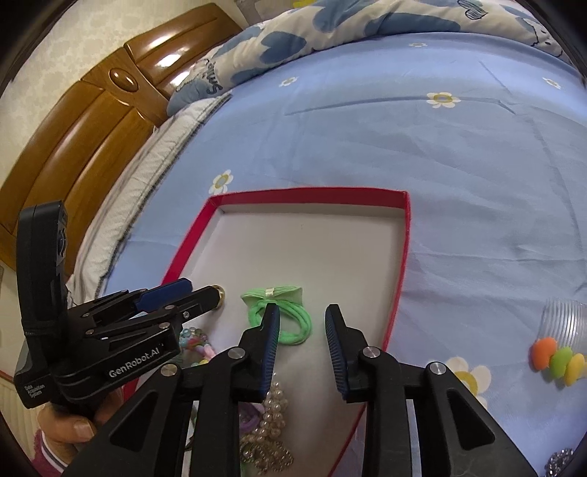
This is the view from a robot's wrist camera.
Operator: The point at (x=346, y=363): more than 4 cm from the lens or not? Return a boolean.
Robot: true
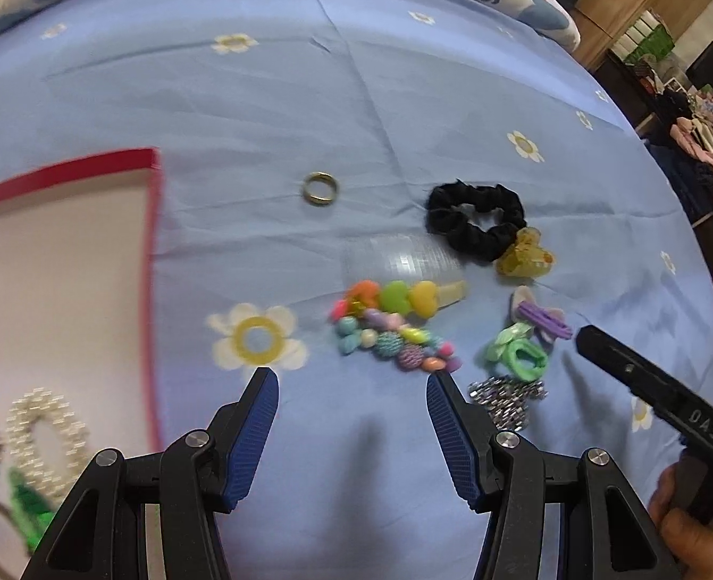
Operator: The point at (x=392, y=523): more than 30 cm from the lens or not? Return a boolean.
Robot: false
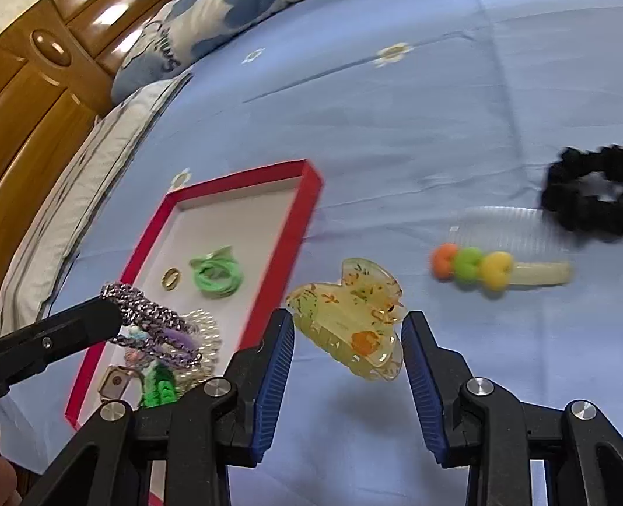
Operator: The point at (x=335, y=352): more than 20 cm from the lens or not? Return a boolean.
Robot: false
